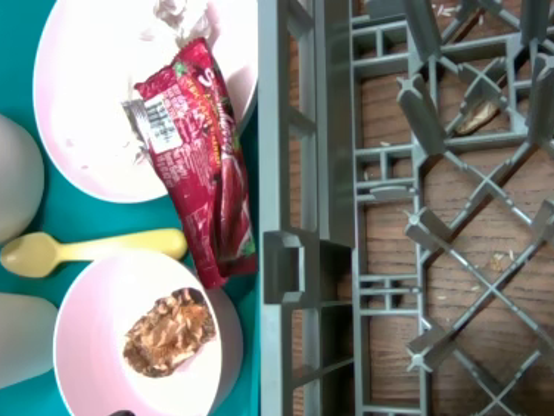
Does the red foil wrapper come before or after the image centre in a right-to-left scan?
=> After.
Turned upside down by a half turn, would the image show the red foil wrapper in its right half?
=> Yes.
